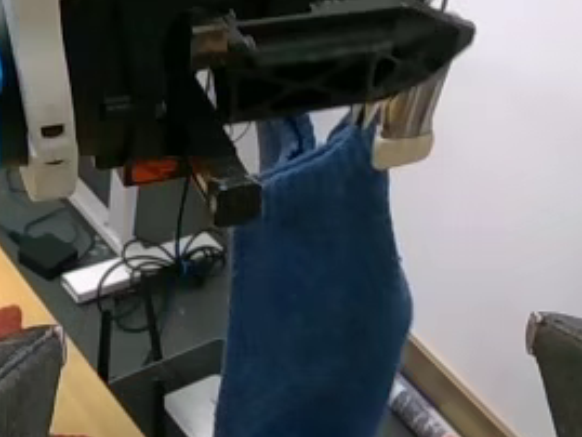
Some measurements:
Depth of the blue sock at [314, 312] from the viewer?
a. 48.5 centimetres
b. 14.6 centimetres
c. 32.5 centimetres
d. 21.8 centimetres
c
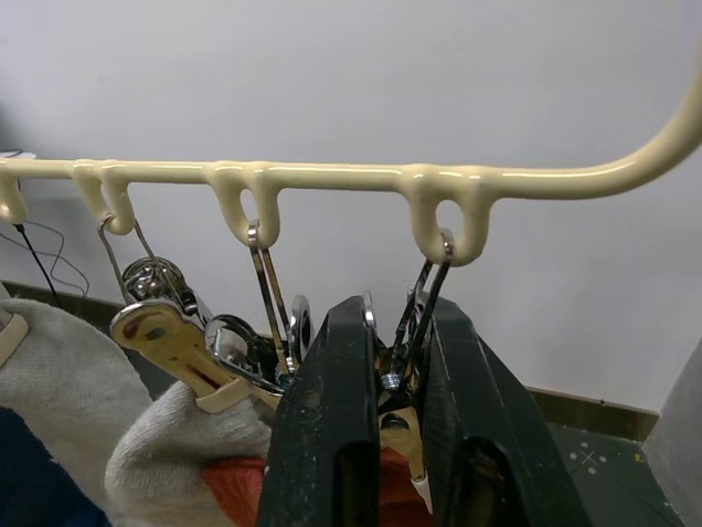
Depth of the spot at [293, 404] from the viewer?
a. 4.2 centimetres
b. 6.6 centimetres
b
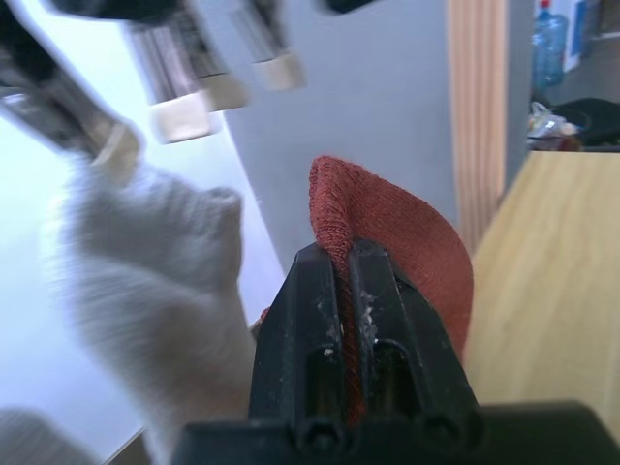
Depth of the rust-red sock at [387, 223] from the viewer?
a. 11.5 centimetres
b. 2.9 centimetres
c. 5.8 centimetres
a
